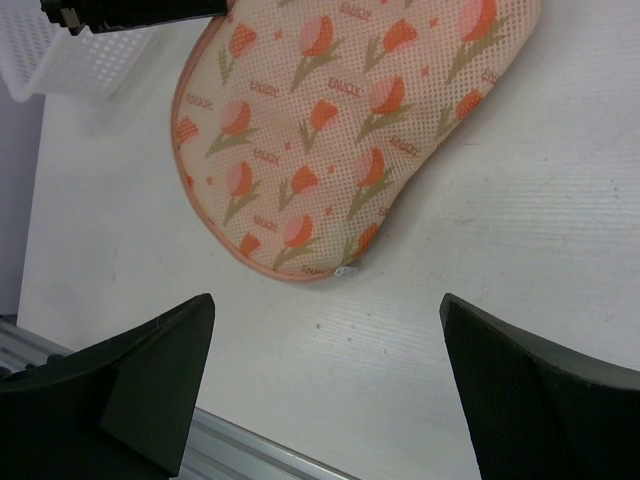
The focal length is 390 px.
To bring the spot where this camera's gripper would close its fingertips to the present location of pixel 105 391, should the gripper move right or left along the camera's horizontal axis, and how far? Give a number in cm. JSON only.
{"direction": "left", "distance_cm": 4.3}

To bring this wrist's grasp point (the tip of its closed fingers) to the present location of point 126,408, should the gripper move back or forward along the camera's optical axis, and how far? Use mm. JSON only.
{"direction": "back", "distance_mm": 64}

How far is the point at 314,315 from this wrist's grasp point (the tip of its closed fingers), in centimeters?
20.3

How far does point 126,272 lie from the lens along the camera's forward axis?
0.500 meters

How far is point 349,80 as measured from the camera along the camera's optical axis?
271 millimetres

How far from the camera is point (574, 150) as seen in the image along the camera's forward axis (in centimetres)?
25.2

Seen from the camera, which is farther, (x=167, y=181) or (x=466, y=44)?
(x=167, y=181)

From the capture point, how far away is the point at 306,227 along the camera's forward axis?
297 mm

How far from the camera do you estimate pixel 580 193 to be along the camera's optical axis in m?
0.249

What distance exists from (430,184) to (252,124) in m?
0.147

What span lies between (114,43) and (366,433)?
514 millimetres

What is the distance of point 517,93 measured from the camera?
10.70 inches

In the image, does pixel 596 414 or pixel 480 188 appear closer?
pixel 596 414

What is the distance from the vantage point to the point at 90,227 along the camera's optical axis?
55.3cm

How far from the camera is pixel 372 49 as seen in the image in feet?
0.866

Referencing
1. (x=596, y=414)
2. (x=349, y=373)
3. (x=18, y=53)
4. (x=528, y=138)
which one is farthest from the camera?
(x=18, y=53)

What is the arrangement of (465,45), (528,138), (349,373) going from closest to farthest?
(465,45)
(528,138)
(349,373)

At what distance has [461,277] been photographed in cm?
28.4

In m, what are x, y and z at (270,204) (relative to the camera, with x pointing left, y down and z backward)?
(0.046, -0.033, -0.313)

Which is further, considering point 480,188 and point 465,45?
point 480,188

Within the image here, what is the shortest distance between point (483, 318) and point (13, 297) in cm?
81.0

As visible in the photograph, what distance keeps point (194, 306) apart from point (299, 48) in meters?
0.225

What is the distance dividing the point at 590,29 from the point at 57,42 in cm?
50.1

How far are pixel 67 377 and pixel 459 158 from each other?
27.7 cm

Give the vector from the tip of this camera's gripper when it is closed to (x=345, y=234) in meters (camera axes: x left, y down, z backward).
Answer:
(-0.014, -0.026, -0.135)

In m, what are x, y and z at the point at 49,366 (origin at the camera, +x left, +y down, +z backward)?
(0.056, 0.024, -0.079)

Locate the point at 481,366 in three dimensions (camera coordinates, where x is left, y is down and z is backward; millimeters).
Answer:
(-43, 33, -109)
